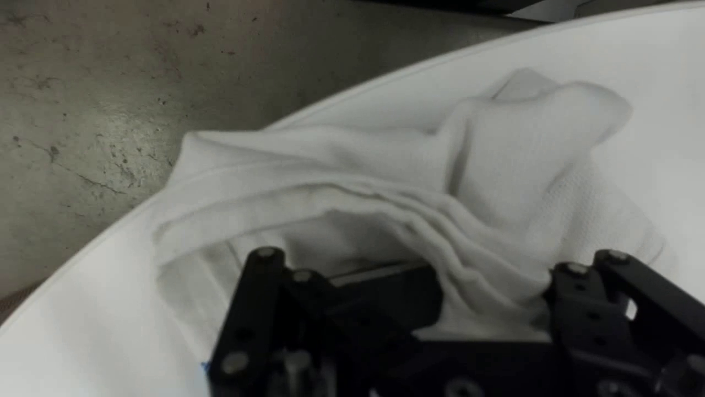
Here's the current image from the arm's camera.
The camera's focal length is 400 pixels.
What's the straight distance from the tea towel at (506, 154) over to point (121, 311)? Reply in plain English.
Roughly 15.9 cm in a straight line.

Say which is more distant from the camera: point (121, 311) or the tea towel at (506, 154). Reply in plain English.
The more distant is point (121, 311).

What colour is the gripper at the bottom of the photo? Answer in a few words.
black

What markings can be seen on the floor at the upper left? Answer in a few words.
dark specks and scuffs

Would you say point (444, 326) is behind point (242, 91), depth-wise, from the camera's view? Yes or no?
no

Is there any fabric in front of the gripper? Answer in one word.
Yes

